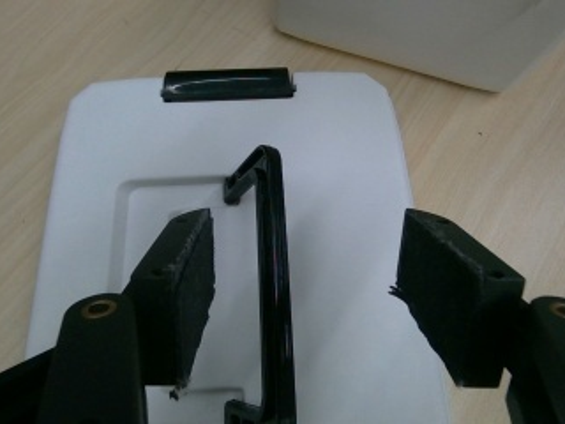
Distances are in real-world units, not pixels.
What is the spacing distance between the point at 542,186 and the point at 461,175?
0.05 meters

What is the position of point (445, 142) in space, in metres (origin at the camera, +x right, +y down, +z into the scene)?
(0.096, -0.041, 0.227)

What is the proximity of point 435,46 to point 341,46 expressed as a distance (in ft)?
0.18

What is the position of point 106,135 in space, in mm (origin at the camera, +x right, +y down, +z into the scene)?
(-89, -39, 192)

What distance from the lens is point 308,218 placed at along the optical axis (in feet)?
0.59

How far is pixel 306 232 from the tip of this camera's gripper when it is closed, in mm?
66

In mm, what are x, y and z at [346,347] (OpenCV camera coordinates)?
(27, 58, 164)

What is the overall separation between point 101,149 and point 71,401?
0.539ft

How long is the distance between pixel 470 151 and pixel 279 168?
0.460 feet

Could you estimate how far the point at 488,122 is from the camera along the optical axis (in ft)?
0.76

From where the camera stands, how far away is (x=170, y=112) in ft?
0.65

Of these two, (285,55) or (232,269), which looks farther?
(285,55)

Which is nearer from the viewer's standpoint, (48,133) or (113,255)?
(113,255)

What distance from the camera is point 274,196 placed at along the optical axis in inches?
5.33

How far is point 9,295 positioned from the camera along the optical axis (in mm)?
191

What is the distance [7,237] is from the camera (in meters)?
0.20

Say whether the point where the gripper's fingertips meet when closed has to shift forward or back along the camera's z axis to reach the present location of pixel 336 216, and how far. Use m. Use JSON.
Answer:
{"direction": "forward", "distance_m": 0.068}

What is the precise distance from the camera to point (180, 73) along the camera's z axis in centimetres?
20.1

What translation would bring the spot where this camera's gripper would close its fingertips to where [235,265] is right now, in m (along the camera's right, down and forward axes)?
(-0.029, 0.017, 0.063)

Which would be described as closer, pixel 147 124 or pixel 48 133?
pixel 147 124

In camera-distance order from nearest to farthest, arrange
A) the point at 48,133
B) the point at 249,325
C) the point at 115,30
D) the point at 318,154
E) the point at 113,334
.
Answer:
the point at 113,334
the point at 249,325
the point at 318,154
the point at 48,133
the point at 115,30

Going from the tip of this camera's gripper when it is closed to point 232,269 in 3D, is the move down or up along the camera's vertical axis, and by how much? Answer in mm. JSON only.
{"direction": "down", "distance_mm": 19}

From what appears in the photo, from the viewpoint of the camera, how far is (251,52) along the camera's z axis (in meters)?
0.24

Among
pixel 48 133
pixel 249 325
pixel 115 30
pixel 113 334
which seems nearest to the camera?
pixel 113 334

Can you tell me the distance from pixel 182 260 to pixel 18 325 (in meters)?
0.16

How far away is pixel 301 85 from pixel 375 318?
12.4 cm

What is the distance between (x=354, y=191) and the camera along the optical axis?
0.611 feet
